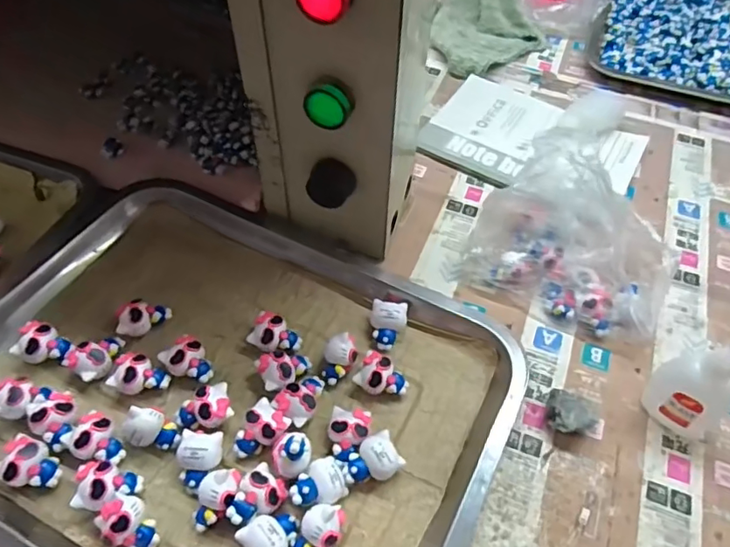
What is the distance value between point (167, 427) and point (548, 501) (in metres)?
0.240

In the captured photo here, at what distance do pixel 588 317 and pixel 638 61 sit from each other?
0.363m

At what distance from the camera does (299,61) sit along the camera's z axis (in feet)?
1.093

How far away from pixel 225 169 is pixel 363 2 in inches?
9.21

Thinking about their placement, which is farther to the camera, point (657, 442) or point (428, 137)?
point (428, 137)

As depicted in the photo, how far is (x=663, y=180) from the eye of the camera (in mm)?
512

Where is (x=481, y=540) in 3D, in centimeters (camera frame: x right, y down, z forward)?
(6.8, 15.6, 32.0)

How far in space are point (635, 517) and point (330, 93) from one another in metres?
0.316

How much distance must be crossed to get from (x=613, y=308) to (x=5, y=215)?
1.598 feet

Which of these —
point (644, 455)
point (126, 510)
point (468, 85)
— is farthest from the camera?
point (468, 85)

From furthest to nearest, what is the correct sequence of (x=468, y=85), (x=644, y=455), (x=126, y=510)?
1. (x=468, y=85)
2. (x=644, y=455)
3. (x=126, y=510)

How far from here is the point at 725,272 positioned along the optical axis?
0.449 metres

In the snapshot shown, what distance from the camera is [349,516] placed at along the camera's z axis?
0.325m

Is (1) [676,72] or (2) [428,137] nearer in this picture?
(2) [428,137]

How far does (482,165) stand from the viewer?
20.12 inches

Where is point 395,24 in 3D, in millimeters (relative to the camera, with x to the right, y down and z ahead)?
(16, -131, 289)

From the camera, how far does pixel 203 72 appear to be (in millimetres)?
556

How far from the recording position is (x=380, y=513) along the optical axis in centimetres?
32.6

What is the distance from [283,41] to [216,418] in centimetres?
23.1

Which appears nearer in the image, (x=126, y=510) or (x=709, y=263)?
(x=126, y=510)

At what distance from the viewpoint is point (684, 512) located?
33.3 cm

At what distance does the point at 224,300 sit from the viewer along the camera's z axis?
42.1cm

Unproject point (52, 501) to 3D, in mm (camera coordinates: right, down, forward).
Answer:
(-181, 133, 331)
